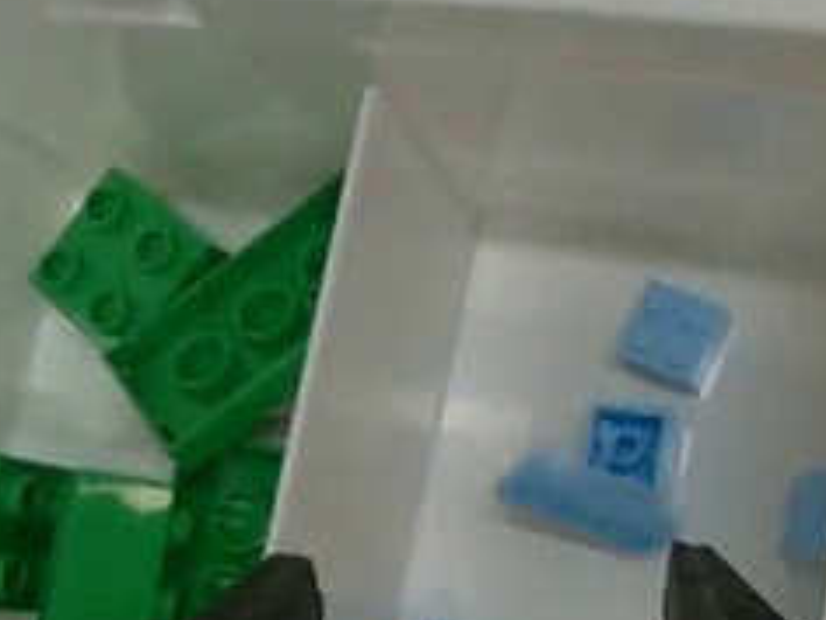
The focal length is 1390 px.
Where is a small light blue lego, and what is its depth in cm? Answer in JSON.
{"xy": [677, 331], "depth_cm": 26.0}
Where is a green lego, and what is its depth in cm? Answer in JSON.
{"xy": [124, 253], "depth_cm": 28.7}
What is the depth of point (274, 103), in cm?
24.8
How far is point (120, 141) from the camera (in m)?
0.282
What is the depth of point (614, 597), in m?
0.264
